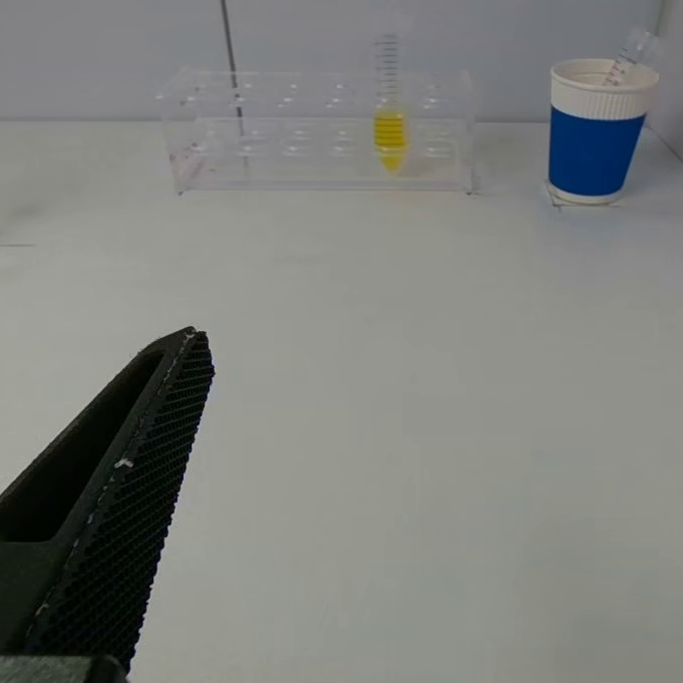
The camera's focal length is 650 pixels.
1. How long is the blue paper cup seen at (600, 111) physically? Answer in a sentence.
I make the blue paper cup seen at (600, 111) about 10.9 cm.
2. Depth to the blue paper cup seen at (600, 111), please. Tell me briefly.
Depth: 45.4 cm.
3. Does the blue paper cup seen at (600, 111) fit in 10 cm of space side to side?
yes
